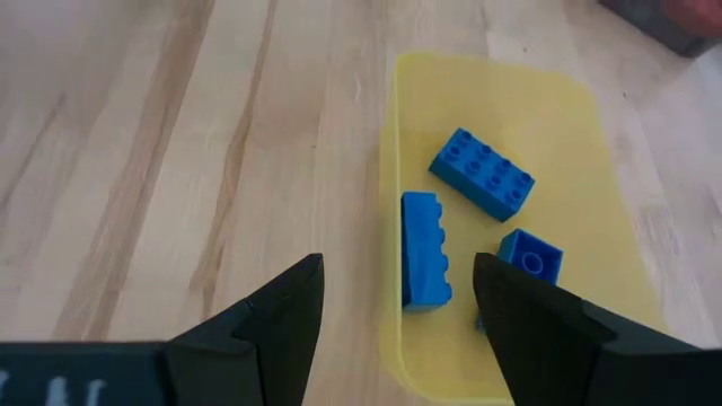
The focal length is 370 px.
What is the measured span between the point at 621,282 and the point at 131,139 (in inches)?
13.17

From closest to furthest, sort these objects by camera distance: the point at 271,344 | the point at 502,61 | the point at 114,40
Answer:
the point at 271,344, the point at 114,40, the point at 502,61

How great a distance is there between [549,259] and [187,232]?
0.214 meters

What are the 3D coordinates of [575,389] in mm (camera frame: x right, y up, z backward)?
(37, -32, -63)

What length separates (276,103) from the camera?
258 millimetres

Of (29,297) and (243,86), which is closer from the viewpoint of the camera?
(29,297)

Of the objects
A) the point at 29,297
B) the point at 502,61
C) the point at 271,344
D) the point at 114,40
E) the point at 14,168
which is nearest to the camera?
the point at 271,344

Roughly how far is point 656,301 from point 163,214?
32.1 centimetres

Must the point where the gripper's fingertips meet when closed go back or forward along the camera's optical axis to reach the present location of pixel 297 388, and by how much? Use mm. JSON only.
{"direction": "back", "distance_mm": 30}

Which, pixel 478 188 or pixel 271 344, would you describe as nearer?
pixel 271 344

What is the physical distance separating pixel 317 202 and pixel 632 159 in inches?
10.26

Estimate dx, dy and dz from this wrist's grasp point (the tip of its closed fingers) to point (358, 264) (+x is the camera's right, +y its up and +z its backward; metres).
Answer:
(-0.013, -0.017, -0.110)

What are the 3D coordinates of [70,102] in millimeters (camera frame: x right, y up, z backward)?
(-187, 66, -231)

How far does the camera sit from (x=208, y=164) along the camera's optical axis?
22.9 cm

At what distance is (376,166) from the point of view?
251 millimetres

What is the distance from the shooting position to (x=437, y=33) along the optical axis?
32.0cm

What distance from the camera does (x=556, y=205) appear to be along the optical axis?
261mm

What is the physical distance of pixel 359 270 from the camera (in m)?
0.218

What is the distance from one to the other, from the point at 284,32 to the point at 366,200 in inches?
6.17

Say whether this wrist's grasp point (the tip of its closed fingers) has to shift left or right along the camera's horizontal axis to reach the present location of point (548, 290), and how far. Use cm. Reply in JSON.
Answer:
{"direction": "right", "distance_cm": 3.0}

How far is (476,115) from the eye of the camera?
253mm

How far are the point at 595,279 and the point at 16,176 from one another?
0.361 m

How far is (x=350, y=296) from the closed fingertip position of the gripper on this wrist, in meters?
0.109

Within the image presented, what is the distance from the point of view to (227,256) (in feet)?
0.682

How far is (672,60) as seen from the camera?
36.4 cm

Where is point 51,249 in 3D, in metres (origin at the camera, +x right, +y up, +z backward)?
(-0.166, -0.024, -0.193)

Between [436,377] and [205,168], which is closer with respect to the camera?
[436,377]
